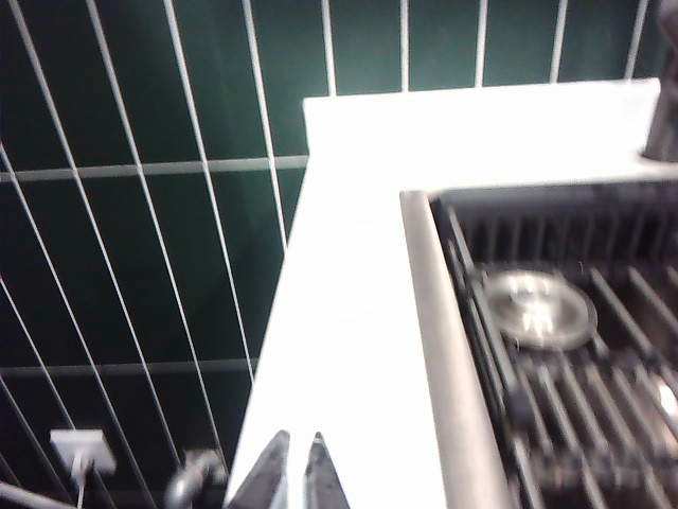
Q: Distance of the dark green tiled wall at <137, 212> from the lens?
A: 591 millimeters
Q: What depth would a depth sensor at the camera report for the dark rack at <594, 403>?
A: 306 millimeters
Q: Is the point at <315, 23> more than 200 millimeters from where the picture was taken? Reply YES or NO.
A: YES
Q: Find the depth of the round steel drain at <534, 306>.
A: 359 millimeters
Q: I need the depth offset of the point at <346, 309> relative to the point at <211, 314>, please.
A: -372 millimeters
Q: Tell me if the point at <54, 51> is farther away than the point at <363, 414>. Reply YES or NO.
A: YES
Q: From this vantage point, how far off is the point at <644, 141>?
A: 494 millimeters
